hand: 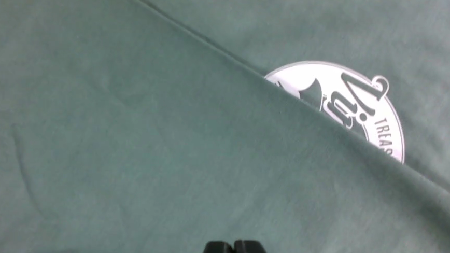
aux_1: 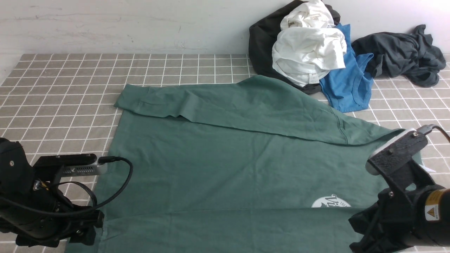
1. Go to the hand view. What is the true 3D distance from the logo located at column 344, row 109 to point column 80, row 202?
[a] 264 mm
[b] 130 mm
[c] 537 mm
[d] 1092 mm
b
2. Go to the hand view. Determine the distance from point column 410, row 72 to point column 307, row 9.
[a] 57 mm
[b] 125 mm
a
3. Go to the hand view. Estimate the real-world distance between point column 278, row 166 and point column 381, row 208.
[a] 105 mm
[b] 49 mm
b
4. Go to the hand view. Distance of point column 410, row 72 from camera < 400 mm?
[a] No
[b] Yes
b
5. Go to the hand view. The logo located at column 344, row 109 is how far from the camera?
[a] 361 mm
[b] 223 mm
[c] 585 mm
b
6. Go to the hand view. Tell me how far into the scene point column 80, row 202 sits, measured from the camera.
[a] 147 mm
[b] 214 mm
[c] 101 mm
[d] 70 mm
b
